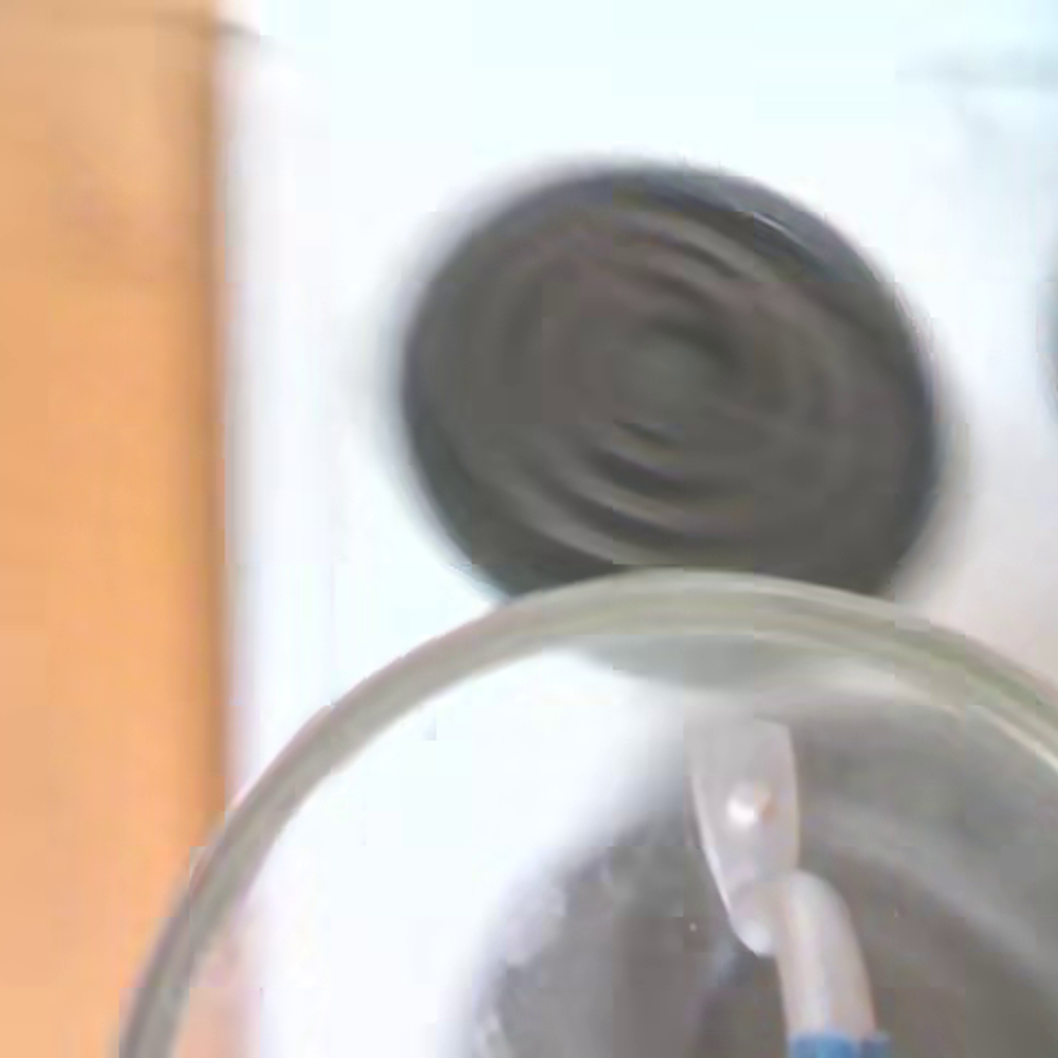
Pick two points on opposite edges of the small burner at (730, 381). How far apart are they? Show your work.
Physical size ≈ 15.3 cm
Opposite edges: (404, 381), (926, 381)
Apparent size = 926 - 404 = 522 px
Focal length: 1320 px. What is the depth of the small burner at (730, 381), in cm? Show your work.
Depth = focal length × physical size / apparent size = 1320 × 15.3 / 522 = 38.7 cm
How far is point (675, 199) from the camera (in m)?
0.406
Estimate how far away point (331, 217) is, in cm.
41.1
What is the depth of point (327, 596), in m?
0.362
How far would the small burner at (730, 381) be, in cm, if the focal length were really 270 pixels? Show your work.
Depth = focal length × physical size / apparent size = 270 × 15.3 / 522 = 7.9 cm
